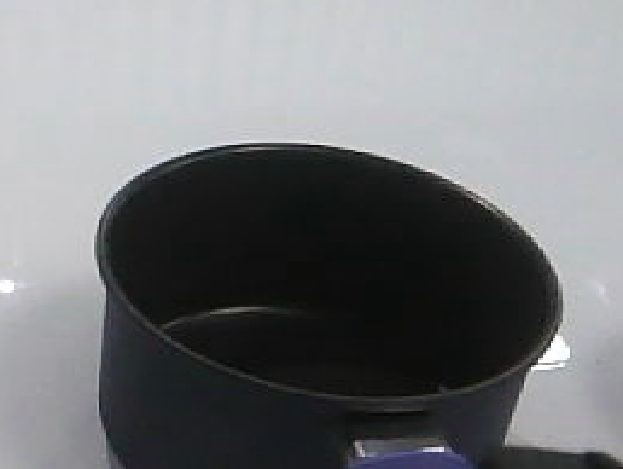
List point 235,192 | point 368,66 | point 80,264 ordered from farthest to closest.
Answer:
point 368,66, point 80,264, point 235,192

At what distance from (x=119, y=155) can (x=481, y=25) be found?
0.341 meters

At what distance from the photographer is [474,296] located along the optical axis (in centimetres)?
49.1

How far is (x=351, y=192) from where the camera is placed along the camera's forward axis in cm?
51.2

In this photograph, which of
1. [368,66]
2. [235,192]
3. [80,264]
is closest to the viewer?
[235,192]

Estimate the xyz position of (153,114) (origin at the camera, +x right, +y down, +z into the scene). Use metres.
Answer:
(-0.094, -0.072, 0.704)

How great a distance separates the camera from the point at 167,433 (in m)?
0.414

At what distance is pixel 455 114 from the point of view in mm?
755

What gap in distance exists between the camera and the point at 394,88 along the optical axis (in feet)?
2.550

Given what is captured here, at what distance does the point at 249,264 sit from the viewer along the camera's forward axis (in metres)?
0.537

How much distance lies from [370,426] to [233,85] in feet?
1.340

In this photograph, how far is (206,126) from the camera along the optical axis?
698 mm

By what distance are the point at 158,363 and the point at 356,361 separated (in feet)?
0.498

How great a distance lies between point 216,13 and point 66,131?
0.213 m

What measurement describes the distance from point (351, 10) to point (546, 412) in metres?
0.436

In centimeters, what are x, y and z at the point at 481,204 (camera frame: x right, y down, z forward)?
(6.6, -1.2, 48.3)

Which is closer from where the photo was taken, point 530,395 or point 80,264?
point 530,395

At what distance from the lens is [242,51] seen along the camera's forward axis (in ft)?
2.605

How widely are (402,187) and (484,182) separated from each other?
0.194m

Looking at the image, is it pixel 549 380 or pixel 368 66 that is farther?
pixel 368 66

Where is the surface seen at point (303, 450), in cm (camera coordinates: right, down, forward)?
(-0.3, 7.1, 39.0)

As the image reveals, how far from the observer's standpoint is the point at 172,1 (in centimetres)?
85.5
